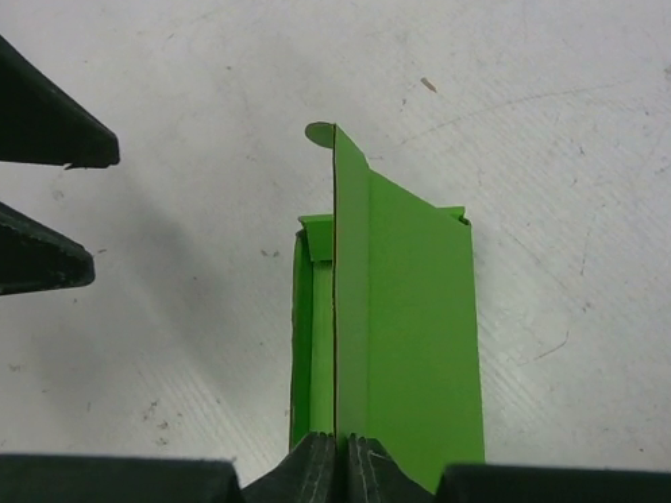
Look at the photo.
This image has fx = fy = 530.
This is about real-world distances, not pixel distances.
The estimated distance from pixel (207, 81) to pixel (72, 391) is 7.6 inches.
The range offset of pixel (58, 184) beyond pixel (559, 407) is 3.6 inches.
From the lens, pixel (97, 434) is about 10.6 inches away.
From where the picture was taken, pixel (513, 498) is about 1.4 inches away.
The distance from the camera to pixel (207, 81) is 12.9 inches.
The camera depth at pixel (72, 391) is 11.0 inches.
